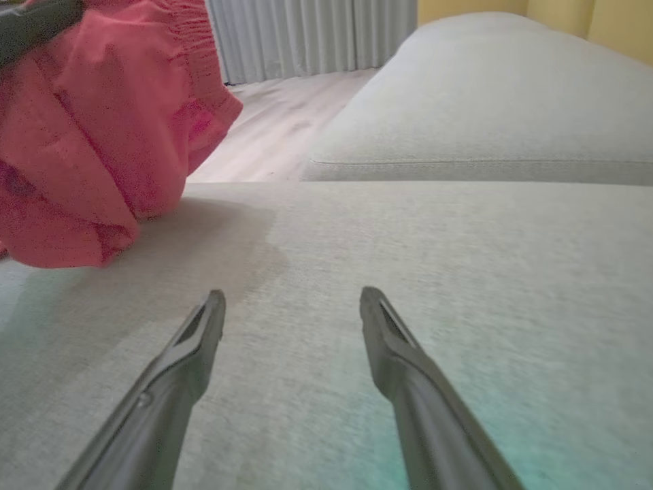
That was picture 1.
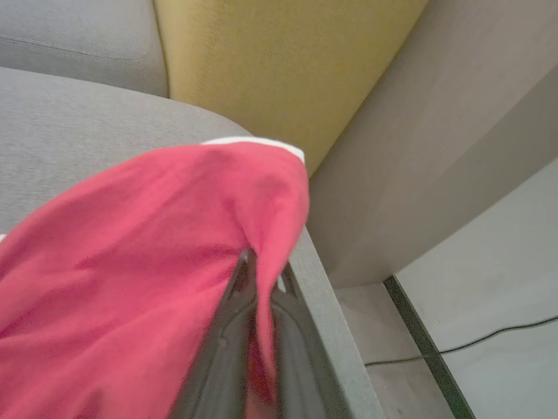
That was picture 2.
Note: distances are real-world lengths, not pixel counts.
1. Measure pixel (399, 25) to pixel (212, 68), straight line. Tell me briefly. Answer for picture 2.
The distance from pixel (399, 25) to pixel (212, 68) is 25.5 centimetres.
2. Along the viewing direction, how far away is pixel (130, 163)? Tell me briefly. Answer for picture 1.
The distance from the camera to pixel (130, 163) is 18.0 centimetres.
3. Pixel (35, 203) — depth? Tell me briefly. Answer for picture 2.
The camera is separated from pixel (35, 203) by 16.5 centimetres.
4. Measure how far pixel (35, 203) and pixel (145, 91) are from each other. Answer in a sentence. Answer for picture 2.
In the real scene, pixel (35, 203) and pixel (145, 91) are separated by 32.7 centimetres, point to point.
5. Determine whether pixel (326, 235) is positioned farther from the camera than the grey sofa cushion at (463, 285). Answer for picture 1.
Yes.
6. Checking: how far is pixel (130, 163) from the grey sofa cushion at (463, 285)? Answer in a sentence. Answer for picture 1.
Pixel (130, 163) and the grey sofa cushion at (463, 285) sit about 18.3 centimetres from each other.
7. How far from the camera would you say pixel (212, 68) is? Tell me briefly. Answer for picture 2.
The picture puts pixel (212, 68) at a depth of 40.1 centimetres.
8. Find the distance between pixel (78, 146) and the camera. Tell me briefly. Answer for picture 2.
The camera depth at pixel (78, 146) is 21.3 centimetres.
